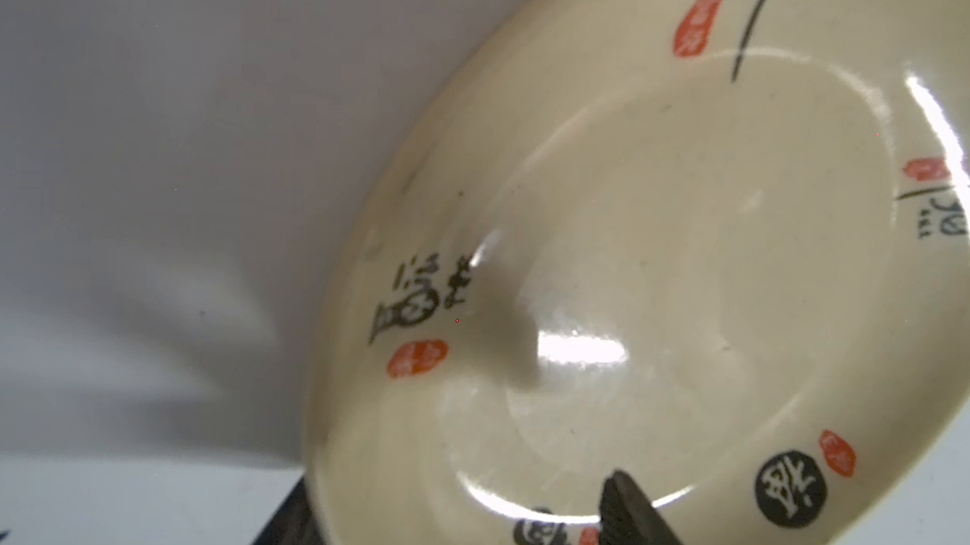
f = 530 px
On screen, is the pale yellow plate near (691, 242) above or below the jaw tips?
The pale yellow plate near (691, 242) appears above the jaw tips in the shot.
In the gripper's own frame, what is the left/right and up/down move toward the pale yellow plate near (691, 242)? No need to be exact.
It's 4 centimeters to the right and 4 centimeters up.
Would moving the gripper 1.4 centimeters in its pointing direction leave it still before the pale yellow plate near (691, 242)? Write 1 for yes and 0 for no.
1
